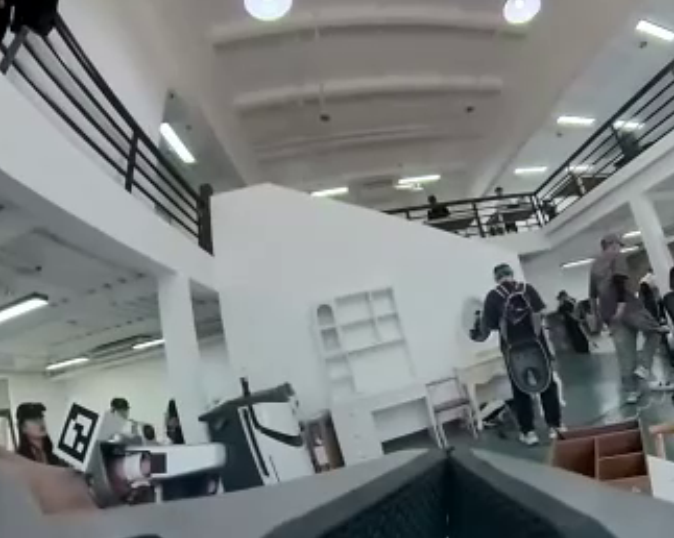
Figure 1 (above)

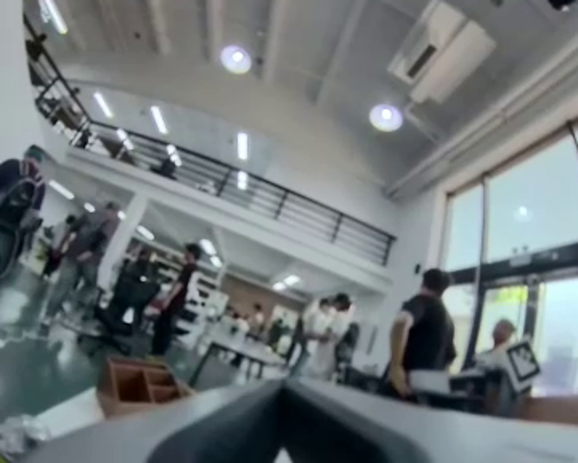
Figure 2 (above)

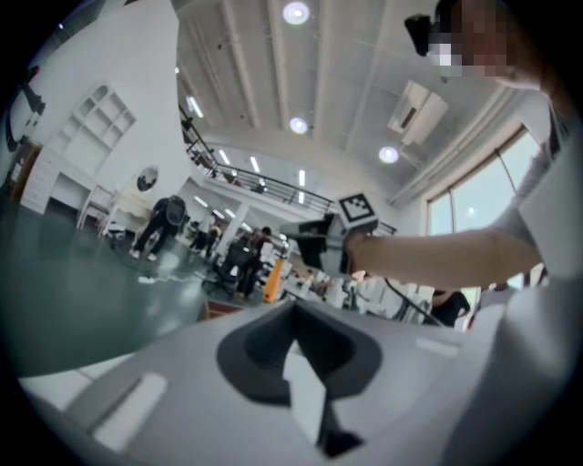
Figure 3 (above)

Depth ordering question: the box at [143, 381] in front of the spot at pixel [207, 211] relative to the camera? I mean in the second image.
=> yep
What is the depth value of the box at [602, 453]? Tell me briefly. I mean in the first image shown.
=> 0.39 meters or so.
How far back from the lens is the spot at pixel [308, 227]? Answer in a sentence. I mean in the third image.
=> It's about 0.26 meters away.
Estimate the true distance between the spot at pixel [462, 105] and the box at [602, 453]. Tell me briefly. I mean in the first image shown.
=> 7.27 meters
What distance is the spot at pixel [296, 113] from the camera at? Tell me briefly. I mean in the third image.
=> Roughly 4.26 meters.
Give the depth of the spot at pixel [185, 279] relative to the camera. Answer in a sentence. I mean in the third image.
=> It's 1.91 meters away.
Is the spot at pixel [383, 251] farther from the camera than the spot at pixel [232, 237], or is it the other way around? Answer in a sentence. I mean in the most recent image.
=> That's the spot at pixel [232, 237].
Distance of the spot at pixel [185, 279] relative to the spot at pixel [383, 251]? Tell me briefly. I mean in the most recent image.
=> Somewhere around 2.71 meters.
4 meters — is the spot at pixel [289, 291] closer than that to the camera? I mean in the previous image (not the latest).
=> nope
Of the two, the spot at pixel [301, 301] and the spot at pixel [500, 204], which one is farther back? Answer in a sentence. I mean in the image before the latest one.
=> The spot at pixel [301, 301] is further.
